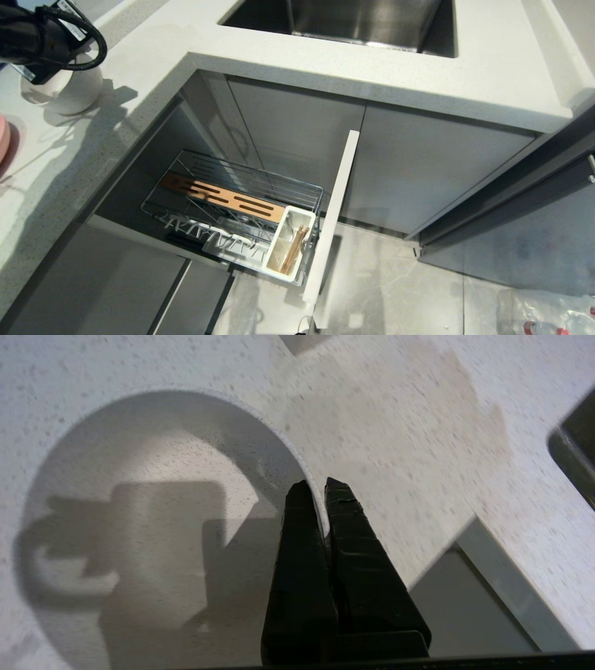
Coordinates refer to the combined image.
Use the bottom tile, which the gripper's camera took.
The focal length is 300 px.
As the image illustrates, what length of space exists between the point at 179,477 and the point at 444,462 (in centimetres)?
19.1

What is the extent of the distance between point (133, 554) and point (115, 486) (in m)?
0.037

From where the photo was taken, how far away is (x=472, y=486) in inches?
9.16

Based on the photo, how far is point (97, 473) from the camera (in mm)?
148

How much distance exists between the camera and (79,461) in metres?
0.141

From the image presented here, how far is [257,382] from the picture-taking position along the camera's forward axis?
0.207 metres

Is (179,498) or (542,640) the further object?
(542,640)

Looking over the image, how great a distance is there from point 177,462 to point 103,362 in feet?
0.308

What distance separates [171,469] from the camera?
16.5cm

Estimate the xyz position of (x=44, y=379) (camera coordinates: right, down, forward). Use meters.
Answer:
(-0.153, -0.076, 0.181)

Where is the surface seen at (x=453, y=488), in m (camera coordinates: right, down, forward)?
(0.120, -0.014, 0.231)

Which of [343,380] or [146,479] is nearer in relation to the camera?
[146,479]

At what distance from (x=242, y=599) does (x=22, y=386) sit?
0.181 m

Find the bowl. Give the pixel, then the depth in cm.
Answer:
[154, 497], 16.5 cm

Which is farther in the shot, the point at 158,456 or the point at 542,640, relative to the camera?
the point at 542,640

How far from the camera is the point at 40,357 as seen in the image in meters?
0.184

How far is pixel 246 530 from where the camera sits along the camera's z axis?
0.171 meters

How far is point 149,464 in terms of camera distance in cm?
15.9
